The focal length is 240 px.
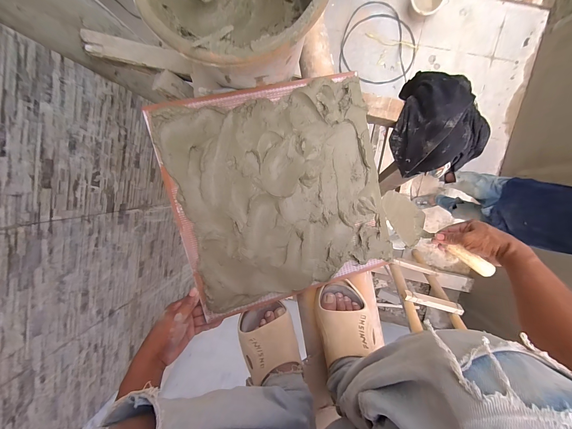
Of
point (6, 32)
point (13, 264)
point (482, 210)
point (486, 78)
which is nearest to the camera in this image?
point (6, 32)

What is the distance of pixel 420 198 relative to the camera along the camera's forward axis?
196.6 centimetres

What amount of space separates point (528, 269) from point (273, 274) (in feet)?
1.304

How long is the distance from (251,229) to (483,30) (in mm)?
2499

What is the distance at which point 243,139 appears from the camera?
433 mm

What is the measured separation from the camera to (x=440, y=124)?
1.741 ft

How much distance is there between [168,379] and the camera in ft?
3.615

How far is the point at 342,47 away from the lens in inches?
75.43

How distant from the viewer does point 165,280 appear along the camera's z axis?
4.018 ft

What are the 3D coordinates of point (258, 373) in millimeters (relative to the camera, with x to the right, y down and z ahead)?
(-50, 292, 442)

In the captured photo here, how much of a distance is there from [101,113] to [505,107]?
2572mm

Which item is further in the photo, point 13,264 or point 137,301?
point 137,301

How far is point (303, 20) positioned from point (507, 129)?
235.9cm

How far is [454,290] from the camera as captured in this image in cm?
202.3

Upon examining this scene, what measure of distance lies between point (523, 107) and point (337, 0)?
162.0cm

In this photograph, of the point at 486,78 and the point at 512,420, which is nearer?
the point at 512,420

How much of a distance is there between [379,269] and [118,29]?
2.183m

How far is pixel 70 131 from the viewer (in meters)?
0.614

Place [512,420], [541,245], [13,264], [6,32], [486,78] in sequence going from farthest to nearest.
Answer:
[486,78]
[541,245]
[13,264]
[6,32]
[512,420]

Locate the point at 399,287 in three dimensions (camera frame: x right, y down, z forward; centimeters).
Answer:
(70.9, 45.6, 150.2)

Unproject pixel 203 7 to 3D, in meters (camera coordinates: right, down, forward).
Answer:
(-0.150, -0.376, 0.437)

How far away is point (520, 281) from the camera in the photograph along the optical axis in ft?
1.196

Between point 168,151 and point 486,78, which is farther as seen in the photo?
point 486,78
